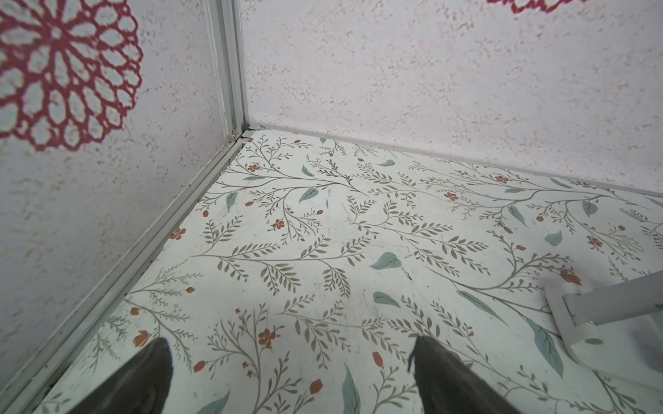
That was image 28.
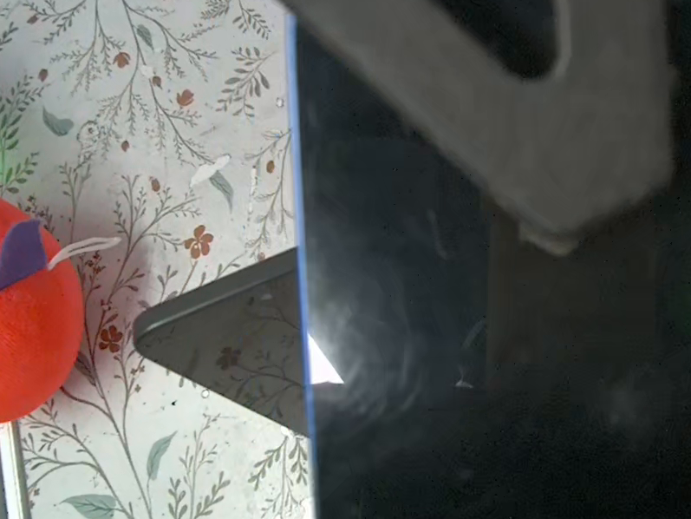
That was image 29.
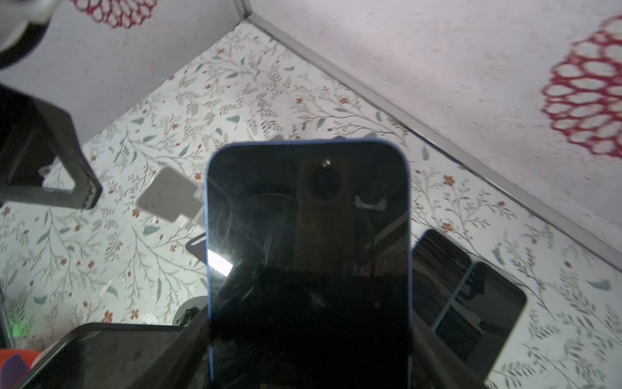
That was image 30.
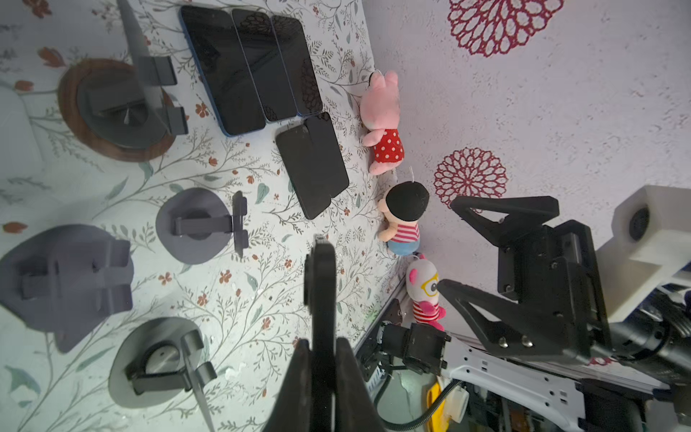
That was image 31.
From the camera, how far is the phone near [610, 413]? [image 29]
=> 63 millimetres.
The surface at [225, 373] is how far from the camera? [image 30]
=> 78 millimetres.
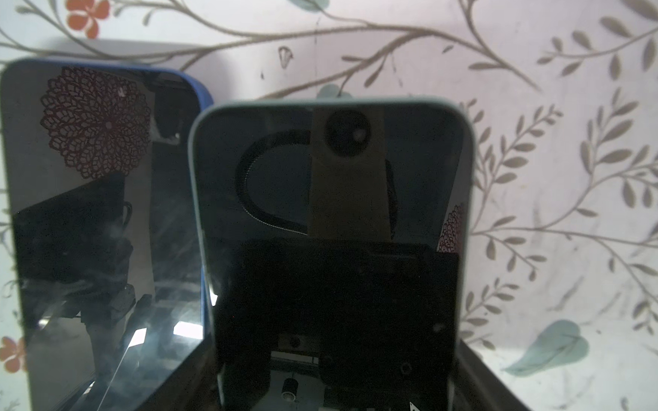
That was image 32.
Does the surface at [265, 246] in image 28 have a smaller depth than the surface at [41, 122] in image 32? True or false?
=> False.
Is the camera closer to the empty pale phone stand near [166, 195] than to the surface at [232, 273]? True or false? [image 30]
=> False.
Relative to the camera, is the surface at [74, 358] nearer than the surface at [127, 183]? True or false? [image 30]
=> True.
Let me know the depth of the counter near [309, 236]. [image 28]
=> 273 millimetres.
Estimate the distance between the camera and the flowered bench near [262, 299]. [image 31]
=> 356 millimetres.
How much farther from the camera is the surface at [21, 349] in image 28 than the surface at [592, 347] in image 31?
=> 25 millimetres.
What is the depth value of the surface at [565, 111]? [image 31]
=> 493 millimetres.
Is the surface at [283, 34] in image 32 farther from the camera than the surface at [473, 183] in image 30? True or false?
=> False.
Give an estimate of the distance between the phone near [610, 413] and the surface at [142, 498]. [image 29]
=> 376 millimetres.
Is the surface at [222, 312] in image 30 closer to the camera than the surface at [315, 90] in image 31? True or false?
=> True.
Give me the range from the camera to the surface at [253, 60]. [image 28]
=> 413 millimetres.
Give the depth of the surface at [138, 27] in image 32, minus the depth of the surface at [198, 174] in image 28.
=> -304 millimetres.
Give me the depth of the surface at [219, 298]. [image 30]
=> 78 millimetres.
